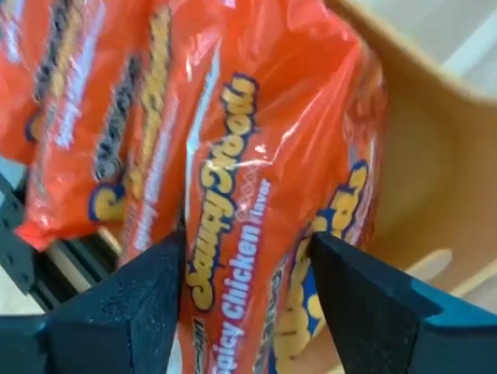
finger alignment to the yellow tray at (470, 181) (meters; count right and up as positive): 0.110, 0.000
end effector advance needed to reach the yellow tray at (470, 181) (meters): 0.057
